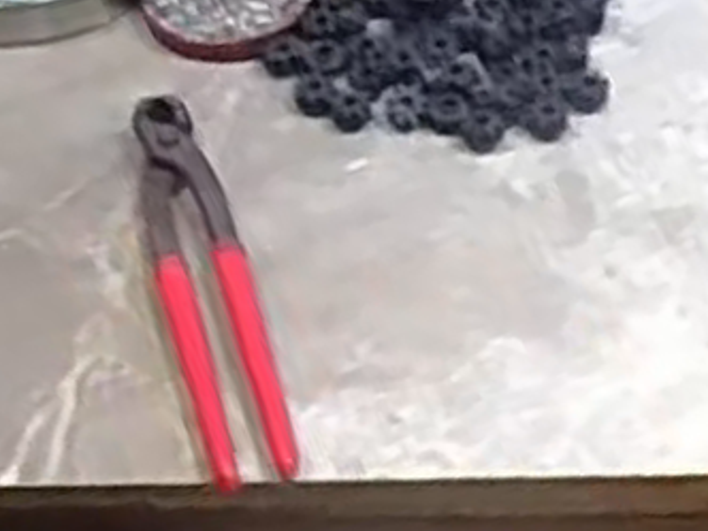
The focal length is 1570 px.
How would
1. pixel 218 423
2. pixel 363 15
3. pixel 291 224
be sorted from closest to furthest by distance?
pixel 218 423 < pixel 291 224 < pixel 363 15

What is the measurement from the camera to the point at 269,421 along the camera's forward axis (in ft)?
1.952

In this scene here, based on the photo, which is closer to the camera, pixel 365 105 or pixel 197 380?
pixel 197 380

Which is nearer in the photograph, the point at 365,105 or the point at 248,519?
the point at 248,519

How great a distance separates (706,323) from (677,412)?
4.8cm

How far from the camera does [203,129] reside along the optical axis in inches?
27.78

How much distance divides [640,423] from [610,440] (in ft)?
0.048

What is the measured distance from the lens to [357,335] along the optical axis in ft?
2.040

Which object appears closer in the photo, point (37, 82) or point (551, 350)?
point (551, 350)

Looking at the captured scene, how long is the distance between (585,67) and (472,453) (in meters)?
0.217

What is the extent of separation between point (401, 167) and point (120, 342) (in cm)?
14.8

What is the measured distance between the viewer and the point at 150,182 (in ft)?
2.212

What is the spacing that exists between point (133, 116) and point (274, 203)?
0.238ft

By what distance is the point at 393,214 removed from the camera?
2.181 feet

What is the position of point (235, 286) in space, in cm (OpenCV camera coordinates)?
(-4.7, 0.8, 63.0)

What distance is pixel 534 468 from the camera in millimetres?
577

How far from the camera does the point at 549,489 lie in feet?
1.915

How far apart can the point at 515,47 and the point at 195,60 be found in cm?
14.8

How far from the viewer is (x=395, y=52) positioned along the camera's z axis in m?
0.722

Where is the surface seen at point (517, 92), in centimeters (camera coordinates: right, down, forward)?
(7.4, -7.8, 70.5)

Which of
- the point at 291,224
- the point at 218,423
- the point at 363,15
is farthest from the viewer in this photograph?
the point at 363,15

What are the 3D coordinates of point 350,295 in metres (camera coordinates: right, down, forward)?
(-0.001, 0.012, 0.638)

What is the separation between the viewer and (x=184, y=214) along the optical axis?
664 millimetres
